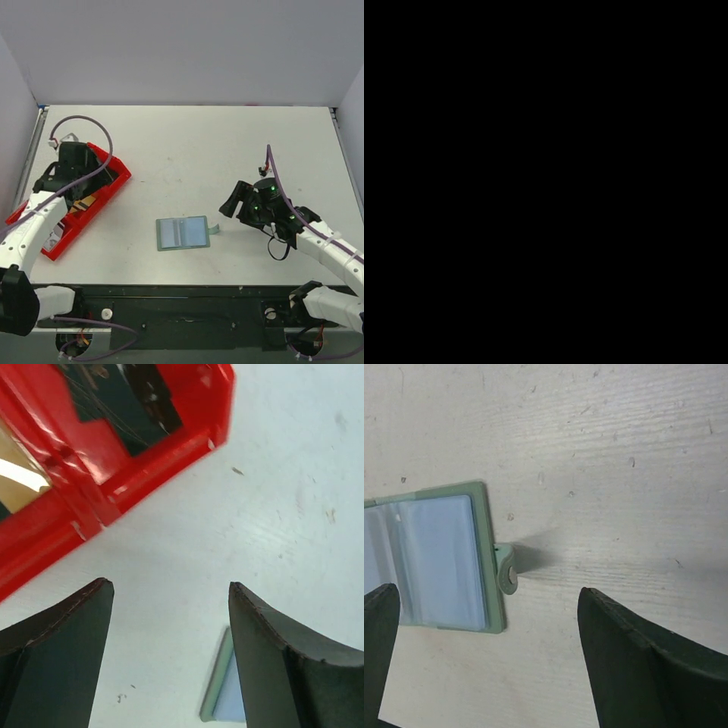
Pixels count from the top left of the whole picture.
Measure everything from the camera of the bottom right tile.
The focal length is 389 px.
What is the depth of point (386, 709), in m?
0.358
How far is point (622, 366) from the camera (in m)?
0.199
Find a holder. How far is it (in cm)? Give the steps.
Location: (485, 595)
Opposite edges: (414, 493), (437, 627)
Size in the image = √((437 − 414)² + (627 − 493)²) = 136 px
True size ≈ 10.2 cm
Depth = focal length × true size / size in the image = 389 × 10.2 / 136 = 29.2 cm
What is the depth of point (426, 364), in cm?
26.1
